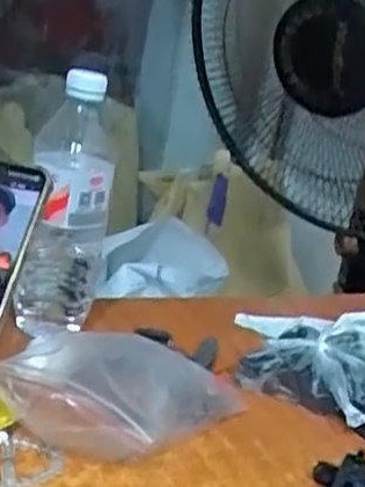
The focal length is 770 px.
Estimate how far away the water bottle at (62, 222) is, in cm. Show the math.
Edges: (84, 68), (49, 332)
Actual span ≈ 22.6 cm
Span in pixels = √((84 - 49)² + (332 - 68)²) = 266 px
Distance = focal length × actual span / span in pixels = 770 × 22.6 / 266 = 65.4 cm
